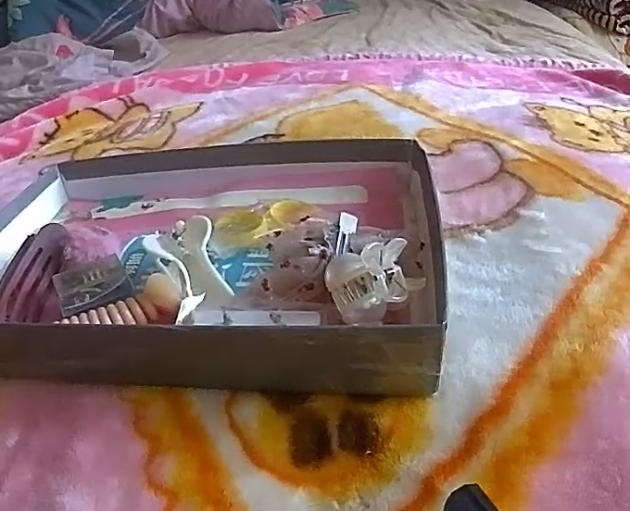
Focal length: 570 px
[INFO] lens-to-pink comb at (22, 289) distance: 31.0 cm
[INFO] the pink cartoon blanket at (542, 371) distance to camera: 25.2 cm
[INFO] the shallow grey cardboard box at (181, 358) distance from viewpoint: 24.7 cm
[INFO] nearest to cam (the spot at (173, 105)|the spot at (56, 247)): The spot at (56, 247)
[INFO] distance camera to the spot at (36, 76): 93.9 cm
[INFO] distance between the spot at (133, 367) and the shallow grey cardboard box at (181, 358): 2.7 cm
[INFO] depth at the spot at (124, 346): 24.7 cm
[INFO] Euclidean distance the pink comb at (22, 289) to the pink cartoon blanket at (542, 371): 29.3 cm
